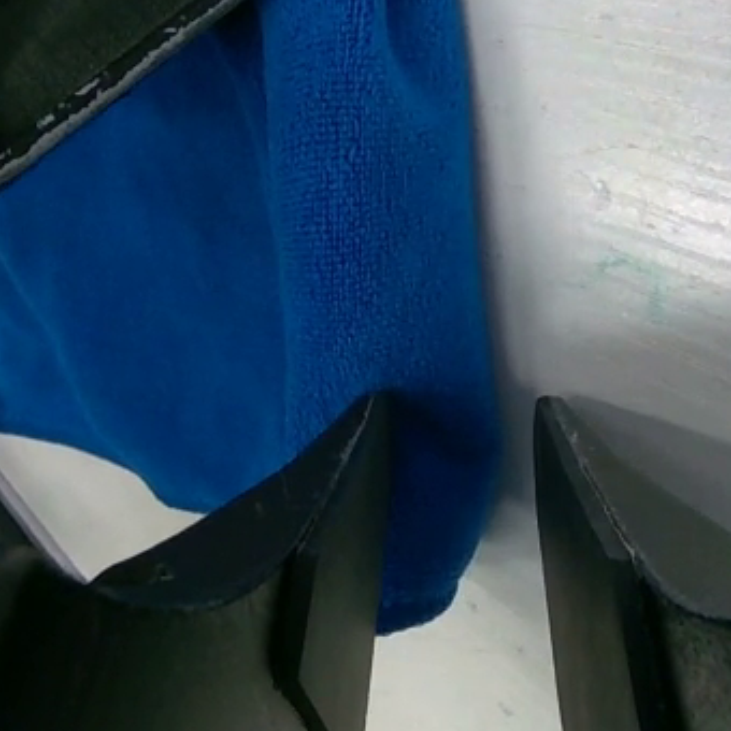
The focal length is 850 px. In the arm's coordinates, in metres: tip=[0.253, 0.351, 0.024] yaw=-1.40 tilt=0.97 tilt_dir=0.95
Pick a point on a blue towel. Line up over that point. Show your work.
Blue towel: at (244, 252)
Spot straight below the gripper: (468, 413)
Offset right in the picture ≈ -0.065 m
Offset up in the picture ≈ 0.021 m
Picture right, in the arm's axes = (cos(yaw), sin(yaw)) = (cos(-1.40), sin(-1.40)) = (0.170, -0.985)
Picture up, in the arm's axes = (-sin(yaw), cos(yaw)) = (0.985, 0.170)
Move = offset right × picture right + offset up × picture up = -0.065 × (0.170, -0.985) + 0.021 × (0.985, 0.170) = (0.010, 0.068) m
New position = tip + move = (0.253, 0.351) + (0.010, 0.068) = (0.263, 0.419) m
Distance to move = √(0.010² + 0.068²) = 0.069 m
Lined up before the move (within 0.02 m)? 0.069 ≥ 0.02, so no
